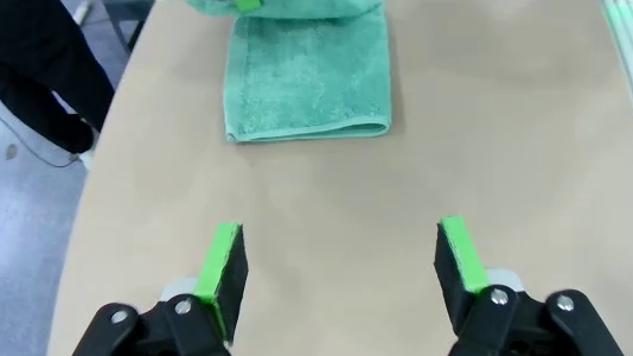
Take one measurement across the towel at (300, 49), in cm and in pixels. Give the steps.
True span ~ 19.2 cm
Endpoints: (224, 83), (384, 13)
Apparent span = sqrt((384 - 224)**2 + (83 - 13)**2) = 175 px
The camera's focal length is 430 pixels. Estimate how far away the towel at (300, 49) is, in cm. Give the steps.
Depth = focal length * true span / apparent span = 430 * 19.2 / 175 = 47.2 cm
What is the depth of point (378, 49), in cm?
44.7
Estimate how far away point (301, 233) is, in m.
0.372
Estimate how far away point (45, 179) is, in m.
1.445
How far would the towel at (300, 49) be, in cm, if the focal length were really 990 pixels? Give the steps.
Depth = focal length * true span / apparent span = 990 * 19.2 / 175 = 108.6 cm
